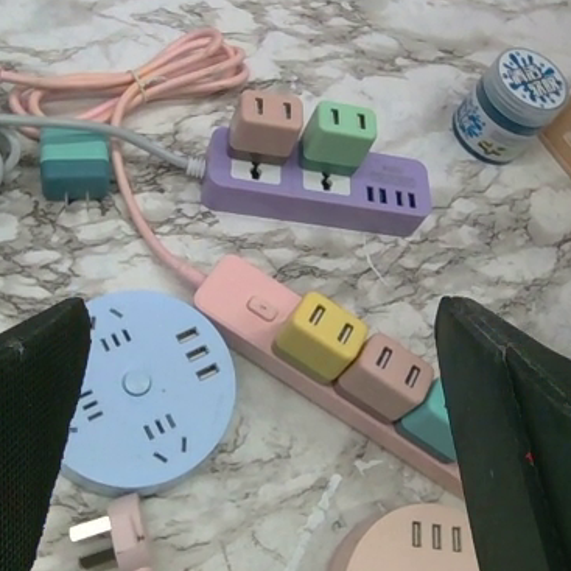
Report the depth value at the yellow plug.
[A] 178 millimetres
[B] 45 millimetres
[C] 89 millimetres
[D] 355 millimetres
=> D
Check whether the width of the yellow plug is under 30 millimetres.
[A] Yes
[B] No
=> B
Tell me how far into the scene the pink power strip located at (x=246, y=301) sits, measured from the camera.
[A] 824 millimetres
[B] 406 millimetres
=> B
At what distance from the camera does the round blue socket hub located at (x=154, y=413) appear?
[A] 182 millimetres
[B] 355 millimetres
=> B
